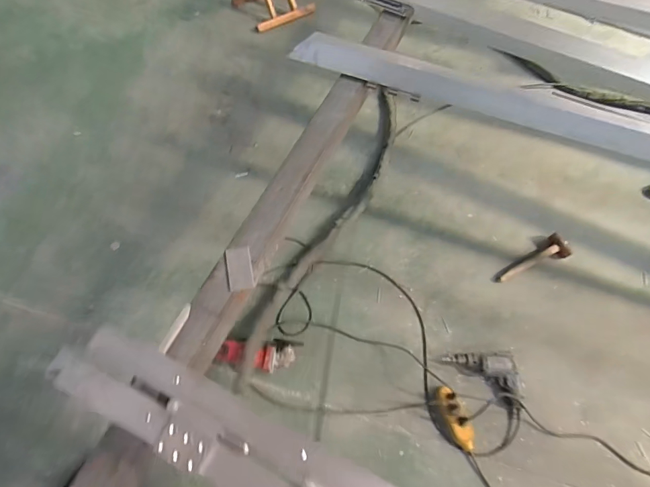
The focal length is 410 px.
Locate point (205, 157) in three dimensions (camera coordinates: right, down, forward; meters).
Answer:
(-0.434, -0.314, 1.474)

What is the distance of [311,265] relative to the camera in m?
1.304

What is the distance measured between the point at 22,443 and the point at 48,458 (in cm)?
9.1

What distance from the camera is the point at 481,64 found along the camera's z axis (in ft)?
5.741

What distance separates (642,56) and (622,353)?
1.294 metres

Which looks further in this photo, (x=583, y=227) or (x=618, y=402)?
(x=583, y=227)

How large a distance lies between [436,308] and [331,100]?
69.9 cm

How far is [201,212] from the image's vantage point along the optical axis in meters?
1.398

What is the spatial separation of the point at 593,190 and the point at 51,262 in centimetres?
183.7

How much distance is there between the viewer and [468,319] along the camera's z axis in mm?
1267

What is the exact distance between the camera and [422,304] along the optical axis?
127.3cm

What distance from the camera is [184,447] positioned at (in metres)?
0.608

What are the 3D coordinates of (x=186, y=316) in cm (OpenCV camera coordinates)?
(-26.3, 13.8, 76.8)

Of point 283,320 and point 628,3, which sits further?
point 628,3

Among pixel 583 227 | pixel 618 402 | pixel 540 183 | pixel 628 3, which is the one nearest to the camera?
pixel 618 402

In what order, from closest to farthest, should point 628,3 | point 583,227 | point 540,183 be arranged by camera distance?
point 583,227 → point 540,183 → point 628,3

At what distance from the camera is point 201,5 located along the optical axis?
181.4cm

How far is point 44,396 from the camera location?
3.597ft

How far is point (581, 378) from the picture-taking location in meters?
1.189

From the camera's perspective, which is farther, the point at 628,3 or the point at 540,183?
the point at 628,3

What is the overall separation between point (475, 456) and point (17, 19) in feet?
7.909

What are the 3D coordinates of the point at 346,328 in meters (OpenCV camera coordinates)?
(0.065, 0.254, 1.213)

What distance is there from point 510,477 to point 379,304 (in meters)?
0.572
